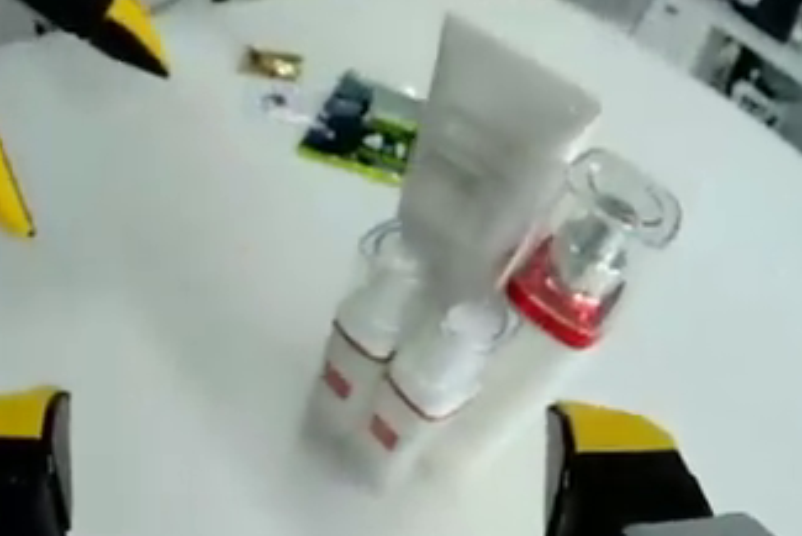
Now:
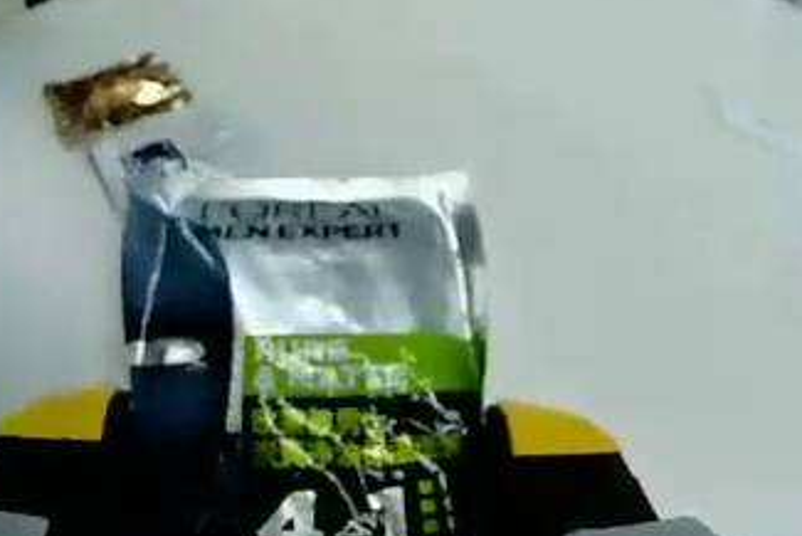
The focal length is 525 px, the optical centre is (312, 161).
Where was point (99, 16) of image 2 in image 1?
[263, 22]
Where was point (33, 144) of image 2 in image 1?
[228, 68]
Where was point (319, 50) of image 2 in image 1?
[372, 70]
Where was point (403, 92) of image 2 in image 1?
[400, 97]
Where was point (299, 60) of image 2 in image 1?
[360, 71]
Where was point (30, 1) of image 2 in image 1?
out of view
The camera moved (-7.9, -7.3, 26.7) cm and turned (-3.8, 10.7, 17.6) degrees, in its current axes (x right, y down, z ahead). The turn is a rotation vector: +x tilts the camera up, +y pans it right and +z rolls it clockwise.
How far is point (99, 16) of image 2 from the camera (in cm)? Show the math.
In image 1: (263, 22)
Lens distortion: too large to triangulate
Depth: about 31.6 cm
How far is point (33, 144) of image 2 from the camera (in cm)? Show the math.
In image 1: (228, 68)
Lens distortion: too large to triangulate
Depth: about 20.7 cm
